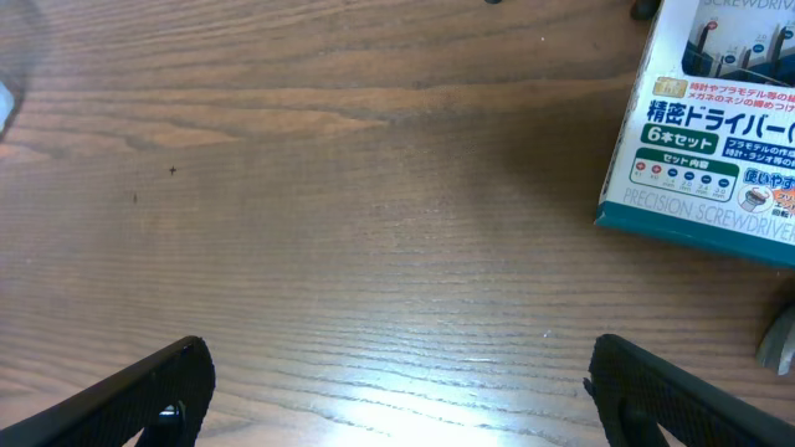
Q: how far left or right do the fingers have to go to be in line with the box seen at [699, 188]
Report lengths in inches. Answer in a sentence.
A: The side offset from the fingertips to the box seen at [699, 188] works out to 5 inches to the right.
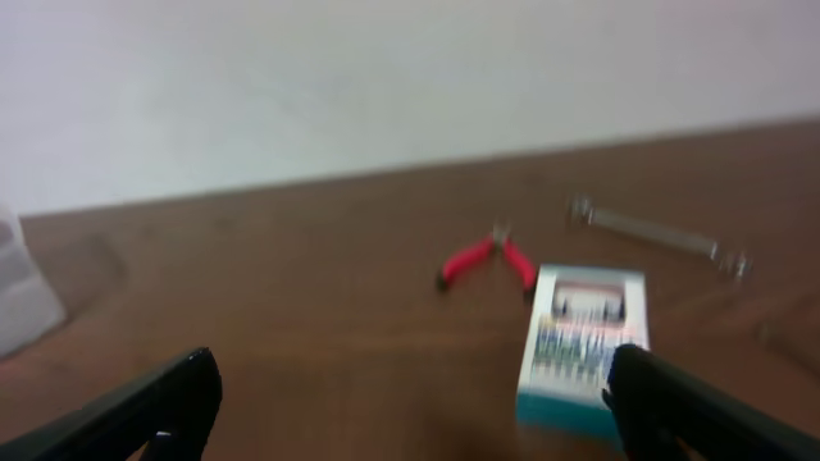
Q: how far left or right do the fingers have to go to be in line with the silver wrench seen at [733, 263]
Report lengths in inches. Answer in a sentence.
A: The side offset from the fingertips to the silver wrench seen at [733, 263] works out to 11 inches to the right.
